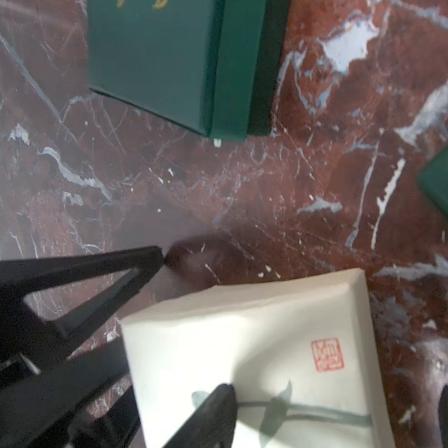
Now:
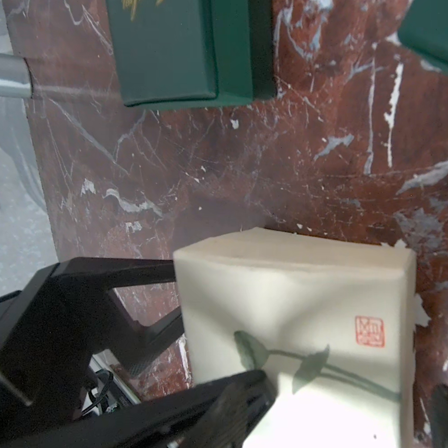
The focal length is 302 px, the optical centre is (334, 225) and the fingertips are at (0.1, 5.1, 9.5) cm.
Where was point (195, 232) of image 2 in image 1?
[149, 233]
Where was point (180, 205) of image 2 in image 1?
[135, 198]
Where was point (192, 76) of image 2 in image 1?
[185, 102]
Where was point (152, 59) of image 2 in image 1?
[136, 60]
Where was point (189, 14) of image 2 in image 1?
[191, 39]
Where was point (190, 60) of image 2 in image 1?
[185, 85]
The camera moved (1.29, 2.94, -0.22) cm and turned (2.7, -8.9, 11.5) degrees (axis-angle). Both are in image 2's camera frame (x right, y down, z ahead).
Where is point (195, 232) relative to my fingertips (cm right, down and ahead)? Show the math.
In image 1: (149, 233)
Lens distortion: small
With the camera's turn undone = (149, 233) rotated by (-2.7, 8.9, -11.5) degrees = (214, 276)
Shift in y = 276 - 232 = 44 px
Pixels from centre = 276 - 225 = 51 px
Depth = (focal length * move down - pixels from centre * move ahead) / shift = (302 * 2.94 - 51 * (-0.22)) / 44 = (887.88 - (-11.22)) / 44 = 899.1 / 44 = 20.4 cm
Right of the camera = (x - centre x) * depth / focal length = (195 - 334) * 20.4 / 302 = -9.4 cm
Down from the camera = (y - centre y) * depth / focal length = (232 - 225) * 20.4 / 302 = 0.5 cm
Offset = (right, down, depth) - fingertips = (-9.4, 0.5, 20.4) - (0.1, 5.1, 9.5) = (-9.5, -4.6, 10.9) cm
Between the fingers? no
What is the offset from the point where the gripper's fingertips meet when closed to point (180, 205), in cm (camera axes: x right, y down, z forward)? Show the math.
In image 1: (135, 198)
Lens distortion: small
With the camera's turn undone = (135, 198) rotated by (-2.7, 8.9, -11.5) degrees = (196, 246)
Shift in y = 246 - 205 = 41 px
Pixels from centre = 246 - 225 = 21 px
Depth = (focal length * move down - pixels from centre * move ahead) / shift = (302 * 2.94 - 21 * (-0.22)) / 41 = (887.88 - (-4.62)) / 41 = 892.5 / 41 = 21.8 cm
Right of the camera = (x - centre x) * depth / focal length = (180 - 334) * 21.8 / 302 = -11.1 cm
Down from the camera = (y - centre y) * depth / focal length = (205 - 225) * 21.8 / 302 = -1.4 cm
Offset = (right, down, depth) - fingertips = (-11.1, -1.4, 21.8) - (0.1, 5.1, 9.5) = (-11.2, -6.5, 12.3) cm
Between the fingers? no
